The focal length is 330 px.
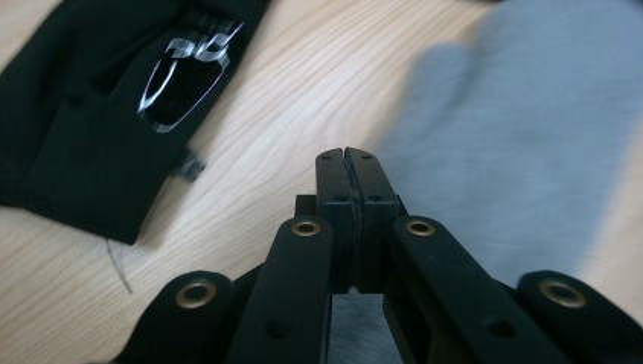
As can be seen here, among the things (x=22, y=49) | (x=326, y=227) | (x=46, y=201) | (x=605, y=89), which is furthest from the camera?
(x=605, y=89)

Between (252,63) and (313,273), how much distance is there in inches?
5.27

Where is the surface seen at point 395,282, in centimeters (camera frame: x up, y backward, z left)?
(-2.4, -8.0, -1.8)

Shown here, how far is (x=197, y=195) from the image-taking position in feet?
0.474

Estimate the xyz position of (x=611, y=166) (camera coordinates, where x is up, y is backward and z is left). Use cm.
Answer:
(0.7, -15.7, -13.9)

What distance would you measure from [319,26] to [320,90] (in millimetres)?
39

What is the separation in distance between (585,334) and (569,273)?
113 mm

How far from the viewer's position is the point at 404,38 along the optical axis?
0.175 m

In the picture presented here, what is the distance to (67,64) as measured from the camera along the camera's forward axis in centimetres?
14.2

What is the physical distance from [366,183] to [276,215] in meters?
0.061

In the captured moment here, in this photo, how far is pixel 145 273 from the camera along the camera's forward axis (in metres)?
0.134

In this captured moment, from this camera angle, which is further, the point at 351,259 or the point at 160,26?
the point at 160,26

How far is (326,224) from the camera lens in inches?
3.09

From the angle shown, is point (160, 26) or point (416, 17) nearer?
point (160, 26)

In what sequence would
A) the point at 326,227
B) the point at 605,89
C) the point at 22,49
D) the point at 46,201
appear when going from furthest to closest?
the point at 605,89 > the point at 22,49 > the point at 46,201 > the point at 326,227

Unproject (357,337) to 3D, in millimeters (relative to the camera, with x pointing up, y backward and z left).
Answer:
(-60, -128, -14)

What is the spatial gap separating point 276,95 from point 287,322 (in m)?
0.129

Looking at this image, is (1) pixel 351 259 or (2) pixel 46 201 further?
(2) pixel 46 201

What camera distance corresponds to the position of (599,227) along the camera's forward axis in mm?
147

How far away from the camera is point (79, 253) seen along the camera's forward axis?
0.135 meters

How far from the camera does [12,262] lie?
13.3cm

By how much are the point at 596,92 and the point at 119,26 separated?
0.232 metres

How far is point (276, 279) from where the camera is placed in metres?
0.060
